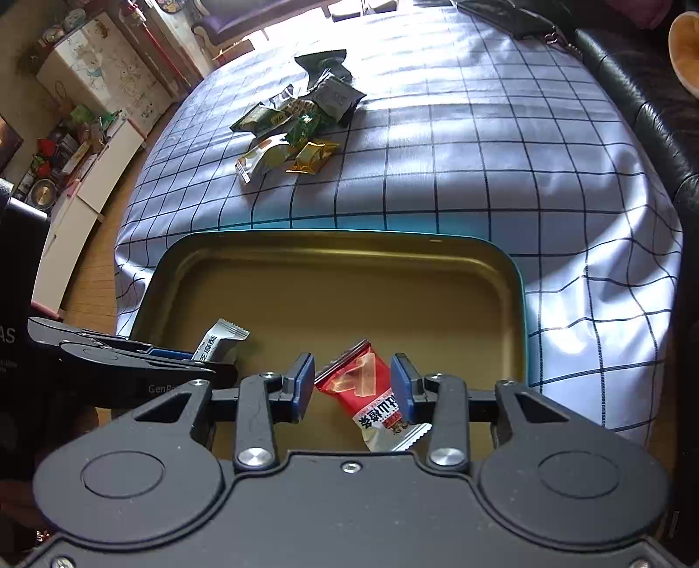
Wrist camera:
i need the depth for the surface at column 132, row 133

Depth: 1856 mm.

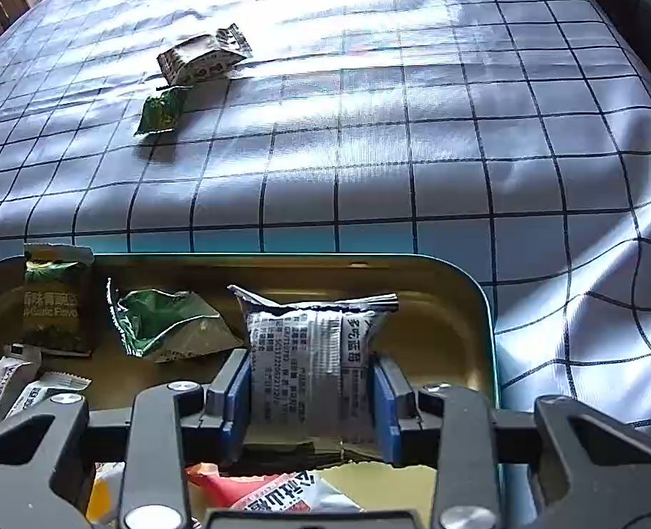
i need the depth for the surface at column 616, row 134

Depth: 276 mm.

